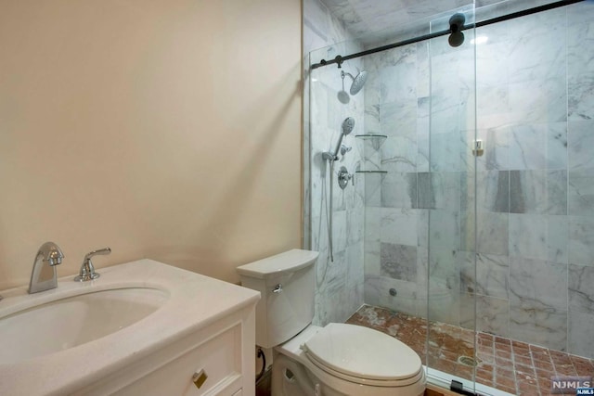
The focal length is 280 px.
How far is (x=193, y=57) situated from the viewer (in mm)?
1189

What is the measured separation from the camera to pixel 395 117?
2465 mm

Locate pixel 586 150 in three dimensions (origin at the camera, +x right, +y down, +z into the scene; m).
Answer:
(1.88, -0.31, 1.82)

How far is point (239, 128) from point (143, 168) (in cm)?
52

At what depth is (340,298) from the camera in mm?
2293

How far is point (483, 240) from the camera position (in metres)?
2.14

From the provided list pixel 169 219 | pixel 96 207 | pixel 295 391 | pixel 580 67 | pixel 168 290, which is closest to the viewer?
pixel 168 290

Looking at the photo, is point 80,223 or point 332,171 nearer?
point 80,223

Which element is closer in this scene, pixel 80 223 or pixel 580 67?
pixel 80 223

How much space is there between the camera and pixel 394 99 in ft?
8.08

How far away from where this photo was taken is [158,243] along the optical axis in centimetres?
108

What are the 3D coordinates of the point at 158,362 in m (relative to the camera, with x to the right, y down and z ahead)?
(-0.26, 0.31, 0.52)

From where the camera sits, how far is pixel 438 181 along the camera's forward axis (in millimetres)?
1759

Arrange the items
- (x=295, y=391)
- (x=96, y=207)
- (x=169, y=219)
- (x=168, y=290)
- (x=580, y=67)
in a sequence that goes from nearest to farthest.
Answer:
(x=168, y=290)
(x=96, y=207)
(x=169, y=219)
(x=295, y=391)
(x=580, y=67)

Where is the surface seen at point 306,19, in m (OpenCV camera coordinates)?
(0.07, -1.20, 1.88)

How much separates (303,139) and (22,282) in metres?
1.50

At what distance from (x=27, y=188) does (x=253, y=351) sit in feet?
2.52

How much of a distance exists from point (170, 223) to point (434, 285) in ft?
5.21

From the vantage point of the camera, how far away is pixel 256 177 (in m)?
1.50

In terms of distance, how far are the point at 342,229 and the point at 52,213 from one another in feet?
6.00

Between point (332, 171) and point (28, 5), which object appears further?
point (332, 171)

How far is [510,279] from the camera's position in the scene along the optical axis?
6.76 feet

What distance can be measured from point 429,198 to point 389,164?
2.36 feet
